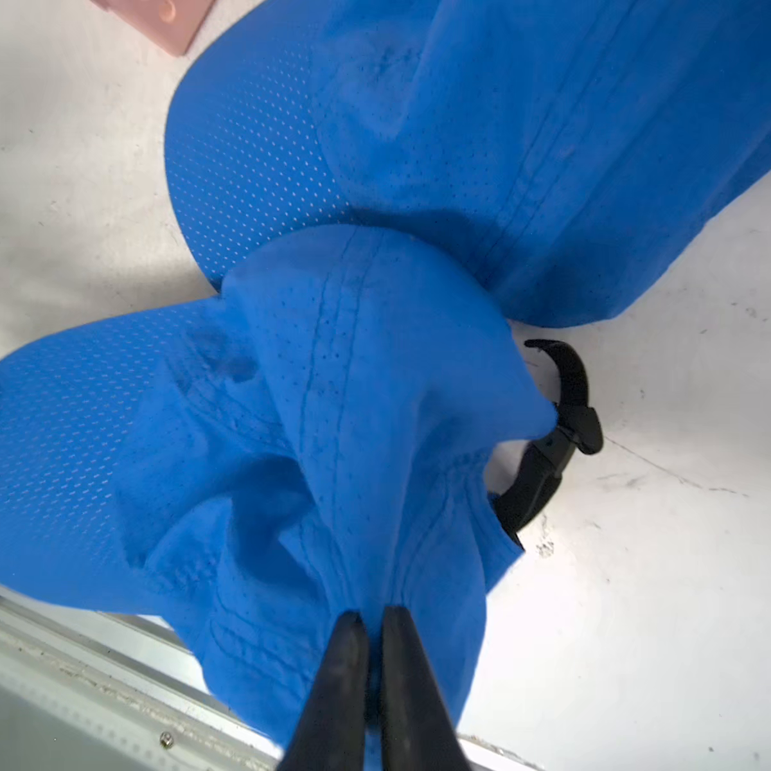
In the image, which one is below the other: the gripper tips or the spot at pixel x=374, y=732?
the spot at pixel x=374, y=732
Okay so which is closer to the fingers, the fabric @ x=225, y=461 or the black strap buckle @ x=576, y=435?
the fabric
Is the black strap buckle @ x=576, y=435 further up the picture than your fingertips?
yes
